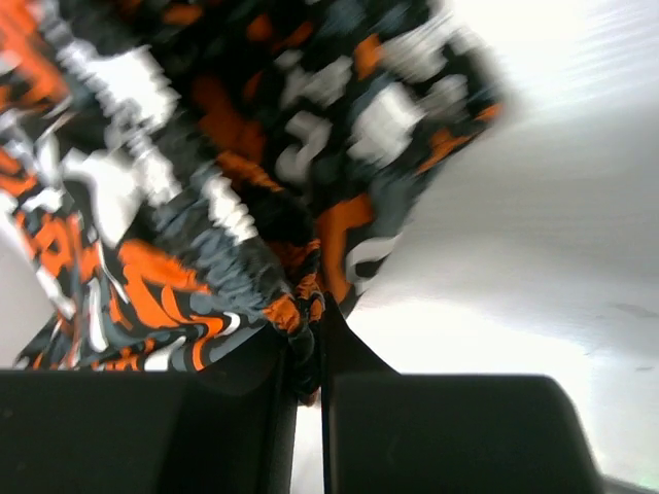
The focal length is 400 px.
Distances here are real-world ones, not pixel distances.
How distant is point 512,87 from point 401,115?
3.7 cm

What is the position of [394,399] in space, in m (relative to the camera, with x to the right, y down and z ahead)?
(0.005, 0.012, 0.032)

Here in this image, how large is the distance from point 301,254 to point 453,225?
7.9 centimetres

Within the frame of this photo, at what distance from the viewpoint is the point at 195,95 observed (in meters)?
0.151

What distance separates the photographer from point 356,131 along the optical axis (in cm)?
14.9

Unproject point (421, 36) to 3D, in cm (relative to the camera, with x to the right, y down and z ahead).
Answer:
(3.0, -7.1, 13.1)

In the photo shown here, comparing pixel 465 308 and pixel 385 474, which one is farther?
pixel 465 308

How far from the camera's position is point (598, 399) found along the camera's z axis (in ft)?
0.663

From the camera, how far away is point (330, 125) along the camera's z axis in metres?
0.153

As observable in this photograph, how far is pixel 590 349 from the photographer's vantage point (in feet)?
0.604

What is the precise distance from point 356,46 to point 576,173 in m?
0.088

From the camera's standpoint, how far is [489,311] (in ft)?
0.663

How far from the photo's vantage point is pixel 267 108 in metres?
0.157

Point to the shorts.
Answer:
(184, 205)

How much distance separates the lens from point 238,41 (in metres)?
0.147

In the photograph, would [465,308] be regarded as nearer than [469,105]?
No

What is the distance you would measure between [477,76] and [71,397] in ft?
0.462
